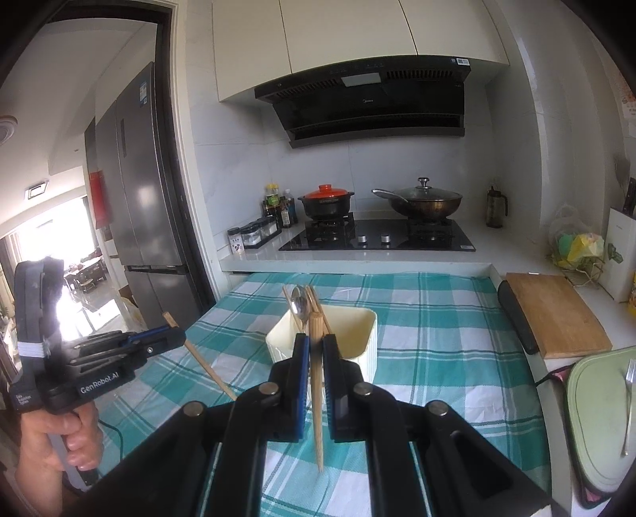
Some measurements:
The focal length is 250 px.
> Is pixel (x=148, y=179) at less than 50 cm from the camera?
no
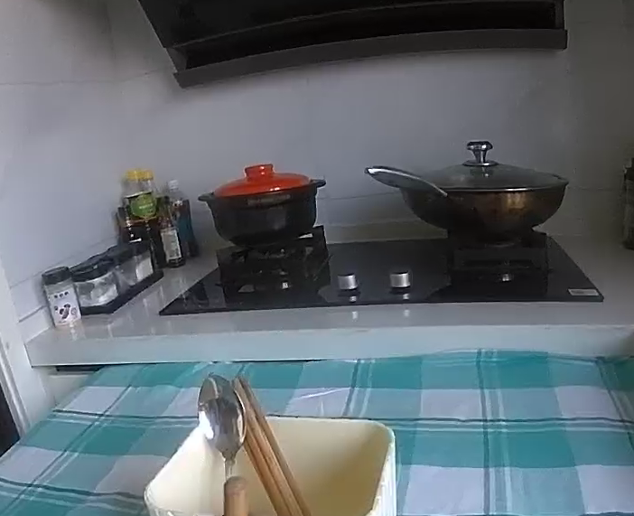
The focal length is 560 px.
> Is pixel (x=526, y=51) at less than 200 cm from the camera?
yes
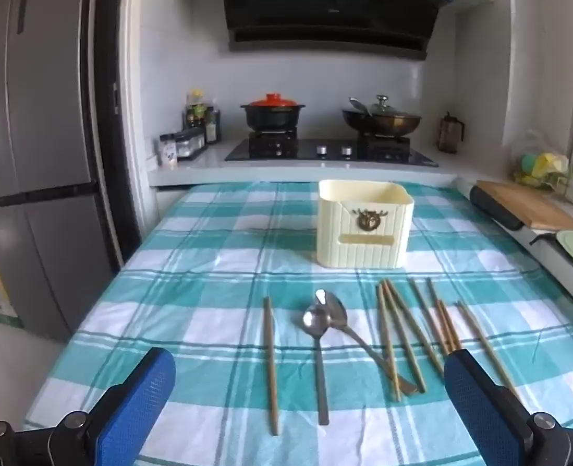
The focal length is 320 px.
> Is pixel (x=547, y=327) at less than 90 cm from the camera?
yes
